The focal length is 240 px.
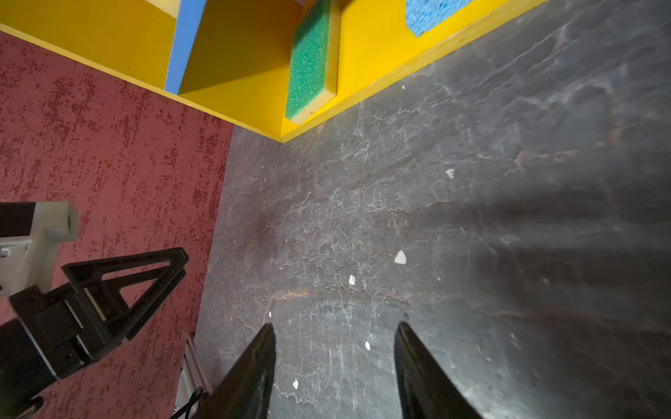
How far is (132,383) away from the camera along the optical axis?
19.60 inches

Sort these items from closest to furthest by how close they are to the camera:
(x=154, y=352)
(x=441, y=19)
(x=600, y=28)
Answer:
1. (x=600, y=28)
2. (x=441, y=19)
3. (x=154, y=352)

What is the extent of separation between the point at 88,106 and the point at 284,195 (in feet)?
1.60

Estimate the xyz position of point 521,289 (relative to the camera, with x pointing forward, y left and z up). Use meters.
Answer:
(0.107, -0.087, -0.036)

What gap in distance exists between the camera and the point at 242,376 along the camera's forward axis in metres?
0.07

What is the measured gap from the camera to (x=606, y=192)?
93 mm

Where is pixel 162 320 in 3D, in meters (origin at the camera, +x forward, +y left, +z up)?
(0.533, 0.382, -0.244)

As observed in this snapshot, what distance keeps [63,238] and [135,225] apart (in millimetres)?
339

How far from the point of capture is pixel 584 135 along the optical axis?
0.10 m

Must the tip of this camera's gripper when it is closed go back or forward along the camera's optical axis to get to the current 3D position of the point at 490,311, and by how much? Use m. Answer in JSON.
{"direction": "forward", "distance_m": 0.020}

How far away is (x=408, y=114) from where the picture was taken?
0.17m

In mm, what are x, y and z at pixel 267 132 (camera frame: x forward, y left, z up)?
(308, 84, 89)

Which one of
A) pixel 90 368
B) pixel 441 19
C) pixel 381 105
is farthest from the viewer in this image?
pixel 90 368

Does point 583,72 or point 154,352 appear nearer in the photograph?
point 583,72

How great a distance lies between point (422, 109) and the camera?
16.5cm

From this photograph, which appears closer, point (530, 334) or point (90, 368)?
point (530, 334)

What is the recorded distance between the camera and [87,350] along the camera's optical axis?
0.17 metres

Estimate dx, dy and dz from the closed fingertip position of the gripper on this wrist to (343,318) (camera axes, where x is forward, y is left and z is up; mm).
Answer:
(93, -9, -34)

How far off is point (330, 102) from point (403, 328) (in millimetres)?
206

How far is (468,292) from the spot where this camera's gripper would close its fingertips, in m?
0.08

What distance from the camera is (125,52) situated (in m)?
0.22

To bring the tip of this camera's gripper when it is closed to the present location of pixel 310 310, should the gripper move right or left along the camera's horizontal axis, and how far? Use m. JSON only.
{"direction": "left", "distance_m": 0.020}

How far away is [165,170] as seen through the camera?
0.55 metres

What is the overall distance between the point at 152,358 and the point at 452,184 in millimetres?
685

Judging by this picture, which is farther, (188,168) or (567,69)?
(188,168)

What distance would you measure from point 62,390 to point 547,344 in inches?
28.61

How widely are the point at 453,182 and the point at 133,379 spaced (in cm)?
70.7
